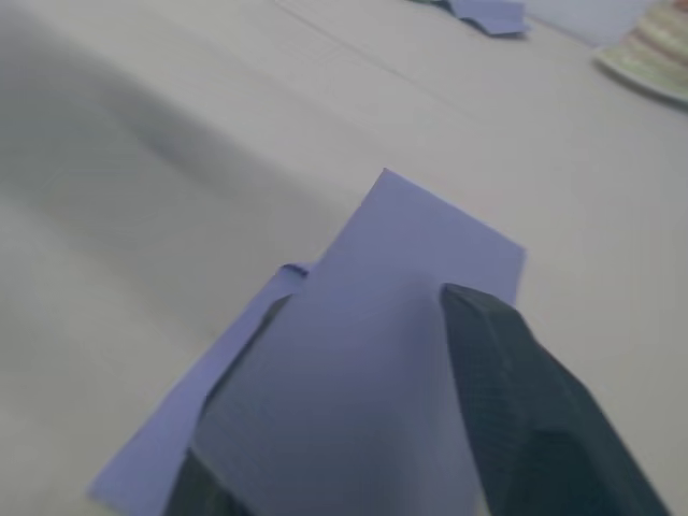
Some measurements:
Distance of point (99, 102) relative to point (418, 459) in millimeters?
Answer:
168 millimetres
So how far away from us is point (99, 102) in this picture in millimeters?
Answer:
162 millimetres
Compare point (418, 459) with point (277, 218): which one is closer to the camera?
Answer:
point (418, 459)
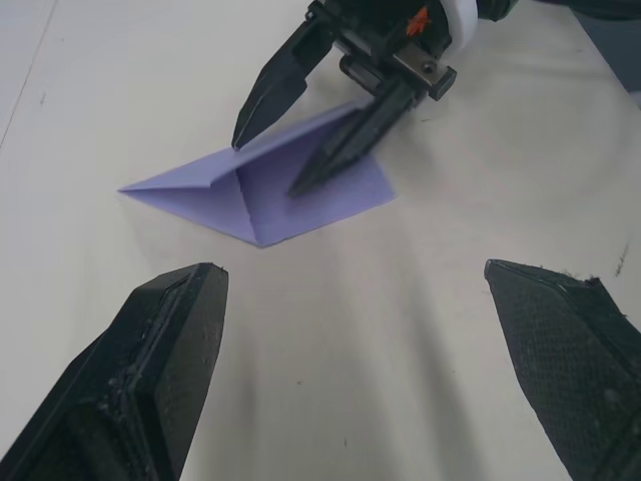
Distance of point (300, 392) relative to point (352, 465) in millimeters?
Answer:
34 millimetres
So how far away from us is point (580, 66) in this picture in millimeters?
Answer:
220 millimetres
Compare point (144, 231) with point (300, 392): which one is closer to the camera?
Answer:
point (300, 392)
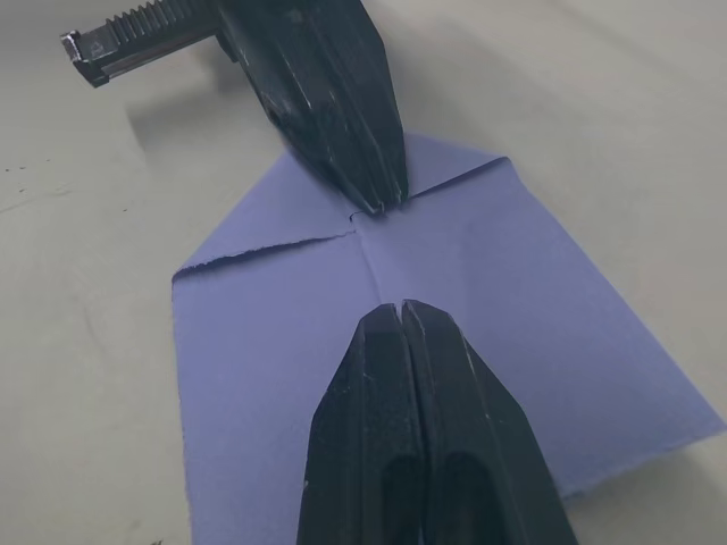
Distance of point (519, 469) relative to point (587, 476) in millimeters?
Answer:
32 millimetres
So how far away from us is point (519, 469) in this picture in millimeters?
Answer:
57 millimetres
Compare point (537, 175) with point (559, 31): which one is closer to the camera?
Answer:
point (537, 175)
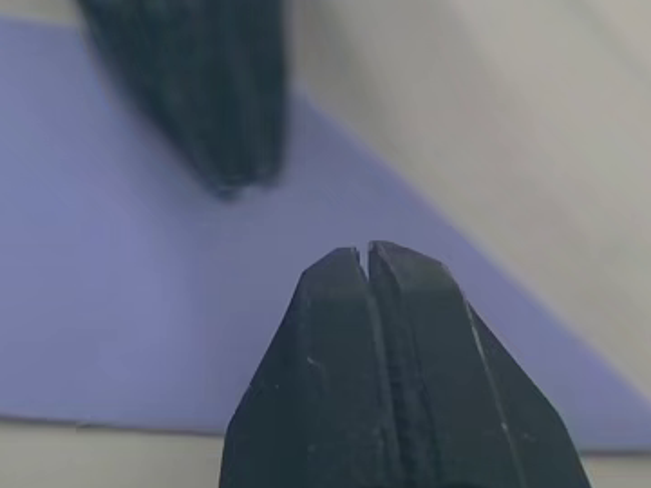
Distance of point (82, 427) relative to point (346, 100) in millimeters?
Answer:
72 millimetres
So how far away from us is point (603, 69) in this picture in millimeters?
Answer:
153 millimetres
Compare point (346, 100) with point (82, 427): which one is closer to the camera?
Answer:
point (82, 427)
